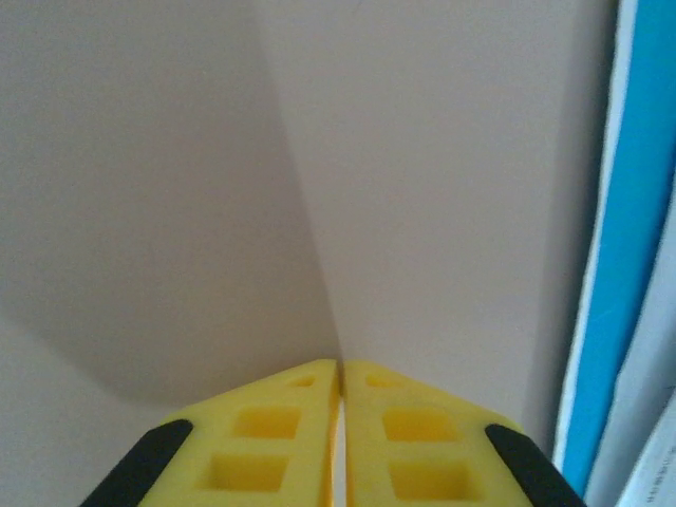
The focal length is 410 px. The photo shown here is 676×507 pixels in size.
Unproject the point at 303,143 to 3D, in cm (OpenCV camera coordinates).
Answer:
(-0.6, -2.0, 7.6)

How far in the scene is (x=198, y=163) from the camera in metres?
0.07

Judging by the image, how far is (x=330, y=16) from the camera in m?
0.07

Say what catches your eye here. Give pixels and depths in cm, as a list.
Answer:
- cyan strip (640, 242): 11.0 cm

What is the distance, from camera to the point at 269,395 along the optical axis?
0.239 feet

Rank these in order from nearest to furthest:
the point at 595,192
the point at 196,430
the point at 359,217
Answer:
the point at 196,430
the point at 359,217
the point at 595,192

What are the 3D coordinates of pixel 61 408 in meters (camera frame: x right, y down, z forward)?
(-0.049, 0.028, 0.073)

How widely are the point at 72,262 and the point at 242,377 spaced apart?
0.04 meters

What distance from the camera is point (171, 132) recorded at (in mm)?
69

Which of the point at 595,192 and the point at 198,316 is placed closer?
the point at 198,316

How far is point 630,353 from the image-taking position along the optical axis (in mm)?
121

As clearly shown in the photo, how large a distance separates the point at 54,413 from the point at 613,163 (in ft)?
0.43

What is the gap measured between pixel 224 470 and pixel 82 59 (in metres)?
0.07

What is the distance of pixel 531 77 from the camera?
3.53 inches

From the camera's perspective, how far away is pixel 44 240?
6.6cm

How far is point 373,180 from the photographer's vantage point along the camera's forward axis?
0.271 feet

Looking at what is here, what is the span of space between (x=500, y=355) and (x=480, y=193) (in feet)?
0.14

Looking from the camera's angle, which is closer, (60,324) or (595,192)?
(60,324)
